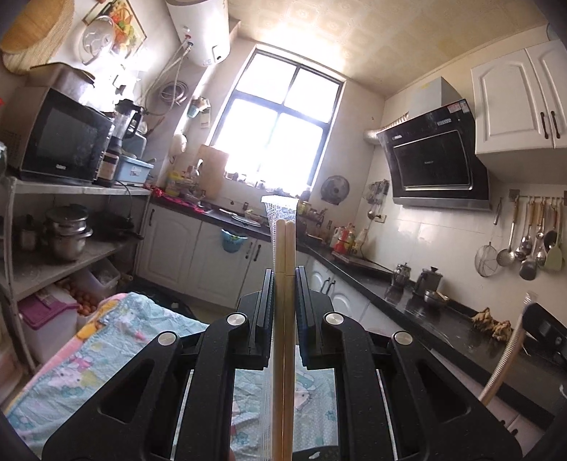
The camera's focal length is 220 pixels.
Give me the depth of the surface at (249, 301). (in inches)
3.8 in

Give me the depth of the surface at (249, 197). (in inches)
81.2 in

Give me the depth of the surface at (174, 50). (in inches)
46.5 in

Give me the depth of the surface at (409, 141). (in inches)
48.2 in

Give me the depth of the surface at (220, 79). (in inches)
72.6 in

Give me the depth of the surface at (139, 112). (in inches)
33.4 in

